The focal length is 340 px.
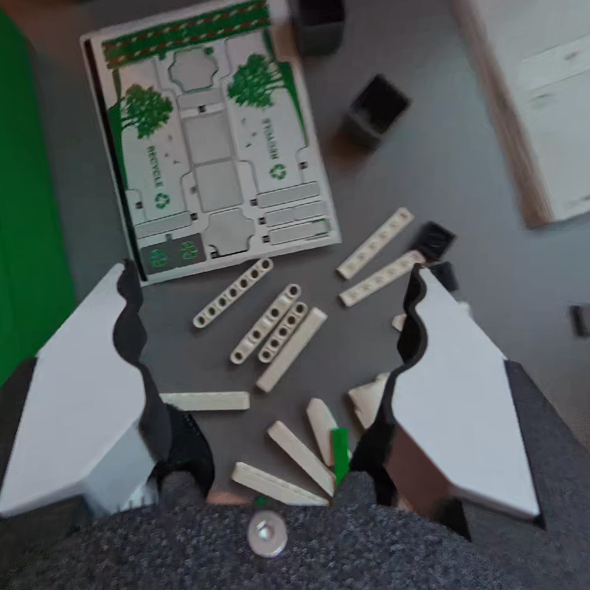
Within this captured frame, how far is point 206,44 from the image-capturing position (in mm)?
186

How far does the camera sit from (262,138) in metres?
0.186

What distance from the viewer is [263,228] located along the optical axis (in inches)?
7.29

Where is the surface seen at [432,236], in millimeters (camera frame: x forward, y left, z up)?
(187, -72, 31)

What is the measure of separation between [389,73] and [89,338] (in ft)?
0.639

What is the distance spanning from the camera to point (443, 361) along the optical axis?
8.8cm

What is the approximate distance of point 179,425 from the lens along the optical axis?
19.1cm

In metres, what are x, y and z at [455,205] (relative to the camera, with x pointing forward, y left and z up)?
(0.190, -0.085, 0.048)

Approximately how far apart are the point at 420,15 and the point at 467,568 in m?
0.235

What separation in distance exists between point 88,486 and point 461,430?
0.071 meters

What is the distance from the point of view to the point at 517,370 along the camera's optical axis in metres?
0.088

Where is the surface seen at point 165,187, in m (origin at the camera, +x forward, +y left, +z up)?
(0.187, 0.074, 0.061)

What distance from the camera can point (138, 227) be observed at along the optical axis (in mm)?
188

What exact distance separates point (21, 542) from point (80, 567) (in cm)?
1.4

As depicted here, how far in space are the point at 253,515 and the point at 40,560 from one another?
3.0cm

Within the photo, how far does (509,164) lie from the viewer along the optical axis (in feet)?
0.619

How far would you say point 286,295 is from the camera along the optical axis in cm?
18.4
